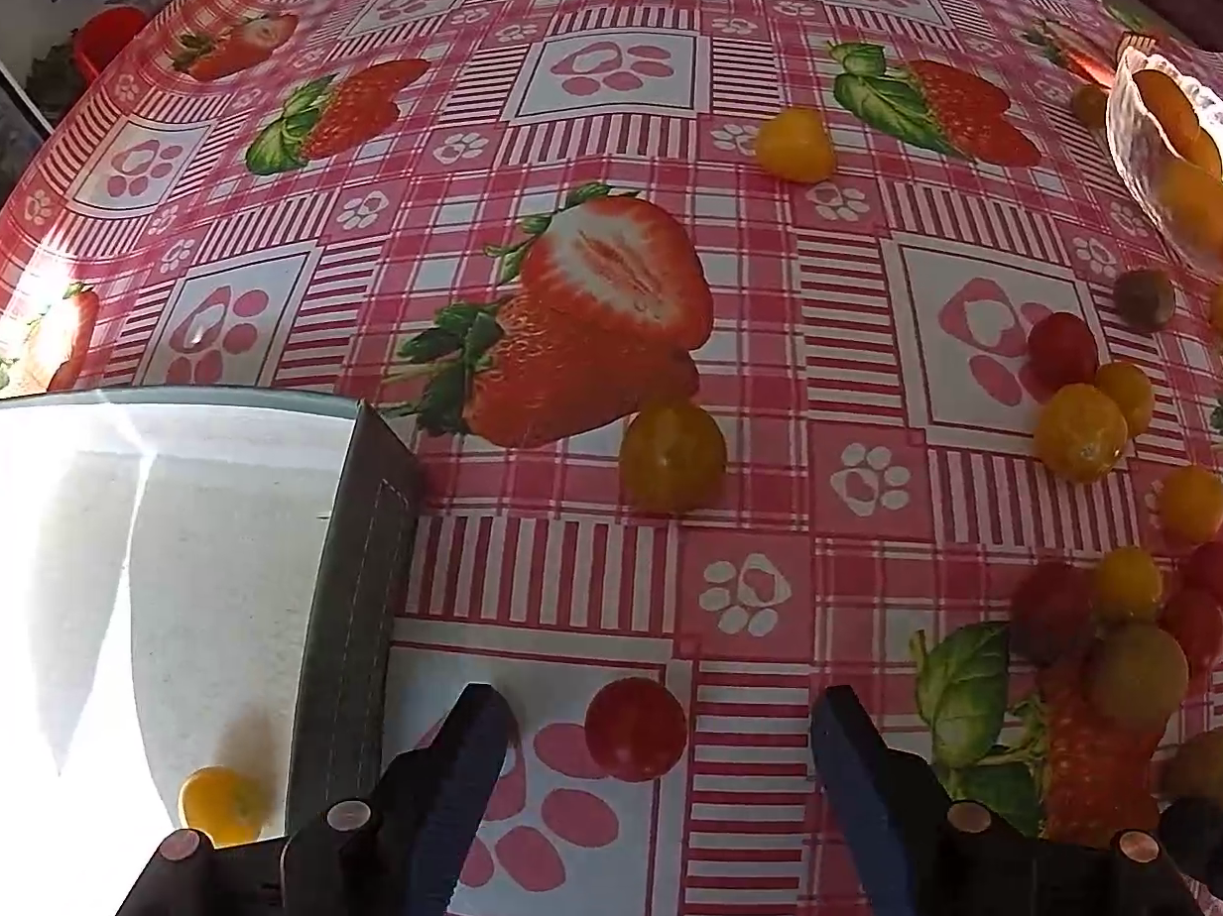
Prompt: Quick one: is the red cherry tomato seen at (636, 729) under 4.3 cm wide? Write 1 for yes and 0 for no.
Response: 1

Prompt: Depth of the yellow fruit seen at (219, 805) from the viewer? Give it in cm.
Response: 10.2 cm

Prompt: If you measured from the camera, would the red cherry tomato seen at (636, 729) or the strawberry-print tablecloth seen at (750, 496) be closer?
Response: The red cherry tomato

